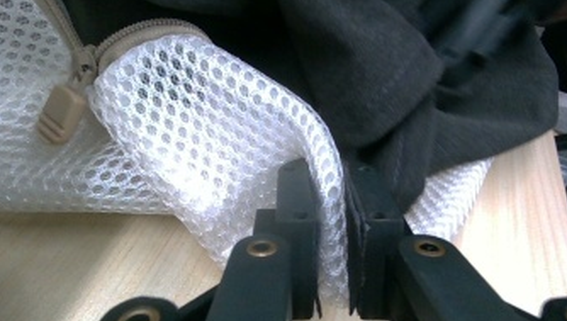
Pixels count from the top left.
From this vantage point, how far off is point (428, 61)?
131 millimetres
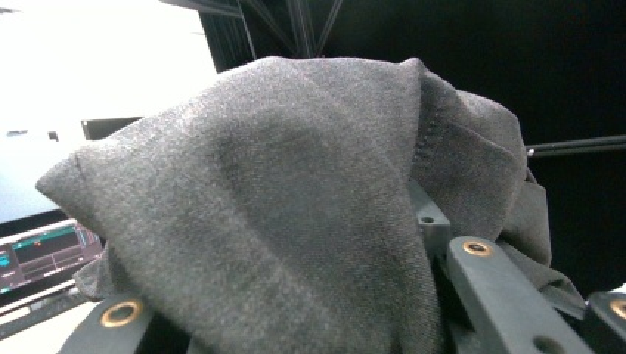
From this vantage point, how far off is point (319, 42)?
1599 millimetres
